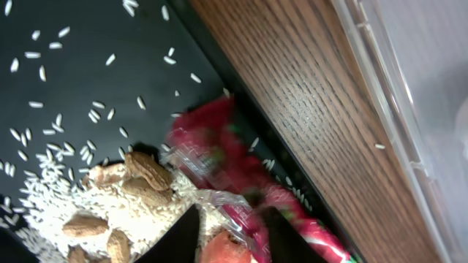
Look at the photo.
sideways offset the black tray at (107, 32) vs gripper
My estimate is 2.4 in to the left.

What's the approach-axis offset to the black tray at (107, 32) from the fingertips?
Approx. 2.2 in.

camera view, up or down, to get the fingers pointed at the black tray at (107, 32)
It has to go up to point at the black tray at (107, 32).

